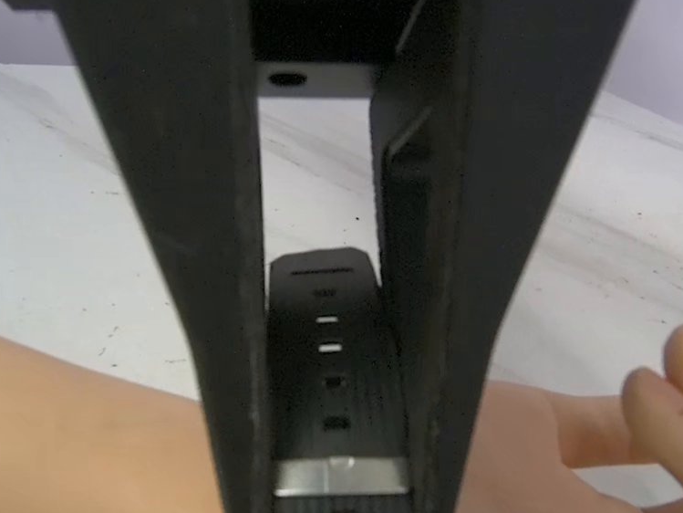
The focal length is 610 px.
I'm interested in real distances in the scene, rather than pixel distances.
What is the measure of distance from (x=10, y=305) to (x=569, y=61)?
225 millimetres

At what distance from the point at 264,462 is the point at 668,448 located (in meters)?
0.08

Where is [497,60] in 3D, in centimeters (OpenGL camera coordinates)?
(1.7, 1.9, -7.0)

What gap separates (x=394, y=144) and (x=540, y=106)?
0.130ft

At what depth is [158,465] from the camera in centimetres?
9.7

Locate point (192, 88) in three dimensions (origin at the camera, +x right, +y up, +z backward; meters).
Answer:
(-0.016, 0.016, -0.067)

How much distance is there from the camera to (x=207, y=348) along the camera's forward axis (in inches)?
2.94

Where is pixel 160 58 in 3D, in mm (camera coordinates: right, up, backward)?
(-19, 18, -66)

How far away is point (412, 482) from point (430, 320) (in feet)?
0.08

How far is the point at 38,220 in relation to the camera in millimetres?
292

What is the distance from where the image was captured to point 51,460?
0.306 ft

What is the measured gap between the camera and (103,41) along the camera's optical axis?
0.07 m

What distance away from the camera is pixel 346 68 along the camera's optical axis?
0.11 m

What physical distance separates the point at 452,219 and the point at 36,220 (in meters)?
0.27

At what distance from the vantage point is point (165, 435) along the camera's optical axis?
0.333 ft

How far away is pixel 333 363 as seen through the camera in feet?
0.32

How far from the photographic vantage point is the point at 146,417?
0.10 metres
